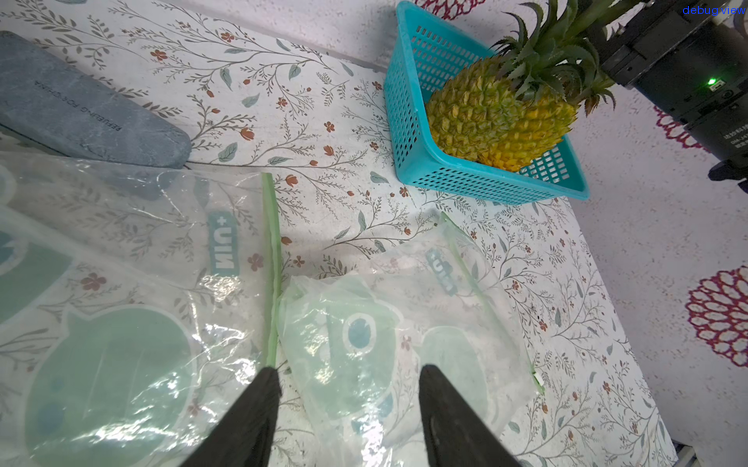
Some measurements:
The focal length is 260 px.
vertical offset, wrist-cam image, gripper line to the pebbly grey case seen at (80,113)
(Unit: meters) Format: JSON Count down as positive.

{"down_m": -0.072}

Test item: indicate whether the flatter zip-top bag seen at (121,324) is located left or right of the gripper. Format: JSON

{"result": "left"}

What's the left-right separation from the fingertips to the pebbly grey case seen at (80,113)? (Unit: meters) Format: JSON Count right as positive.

{"right_m": -0.233}

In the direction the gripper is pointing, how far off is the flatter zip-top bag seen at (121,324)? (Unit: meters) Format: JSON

{"result_m": 0.094}

